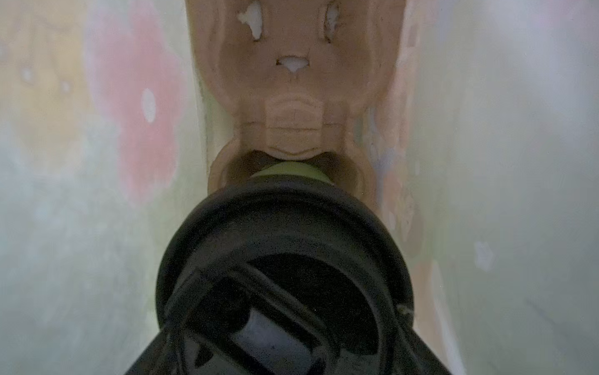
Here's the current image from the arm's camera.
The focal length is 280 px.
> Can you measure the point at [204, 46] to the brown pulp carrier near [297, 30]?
About 4.6 cm apart.
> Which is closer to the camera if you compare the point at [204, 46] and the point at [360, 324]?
That would be the point at [360, 324].
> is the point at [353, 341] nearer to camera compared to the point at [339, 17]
yes
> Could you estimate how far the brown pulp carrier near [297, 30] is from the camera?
The depth is 13.4 cm.
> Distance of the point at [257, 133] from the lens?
Maybe 13.1 cm.
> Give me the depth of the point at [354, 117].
About 13.9 cm.
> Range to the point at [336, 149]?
Roughly 13.7 cm.
